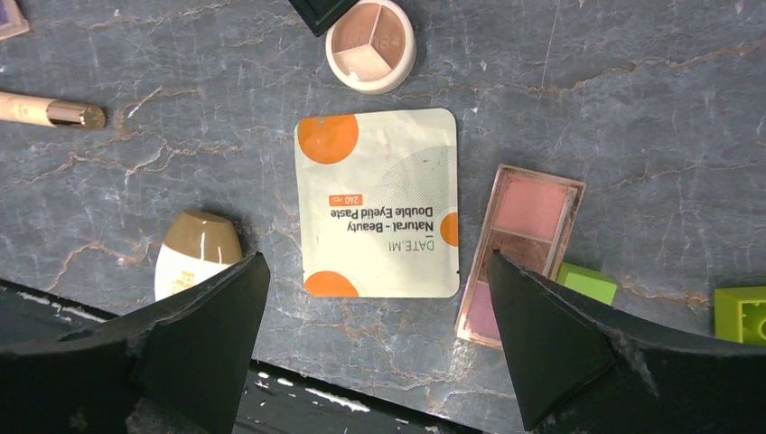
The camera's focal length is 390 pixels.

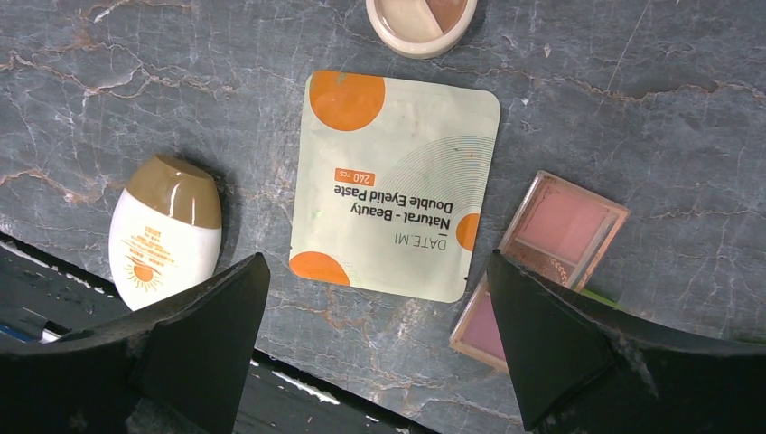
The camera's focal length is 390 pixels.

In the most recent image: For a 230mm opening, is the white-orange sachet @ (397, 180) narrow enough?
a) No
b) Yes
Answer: b
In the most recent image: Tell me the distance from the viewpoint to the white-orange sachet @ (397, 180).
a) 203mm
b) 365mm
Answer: a
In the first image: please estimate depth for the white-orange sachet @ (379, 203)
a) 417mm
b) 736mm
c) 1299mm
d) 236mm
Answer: d
